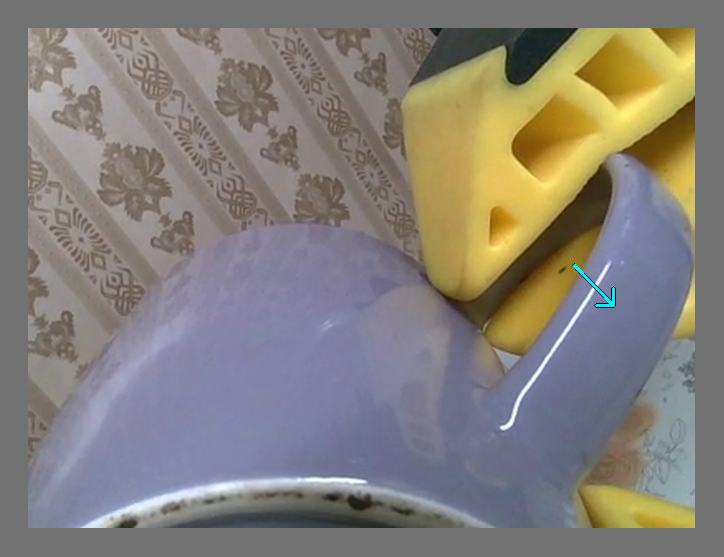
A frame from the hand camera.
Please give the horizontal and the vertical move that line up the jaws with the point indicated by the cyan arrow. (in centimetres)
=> right 4cm, up 4cm
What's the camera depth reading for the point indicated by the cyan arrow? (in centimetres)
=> 8cm
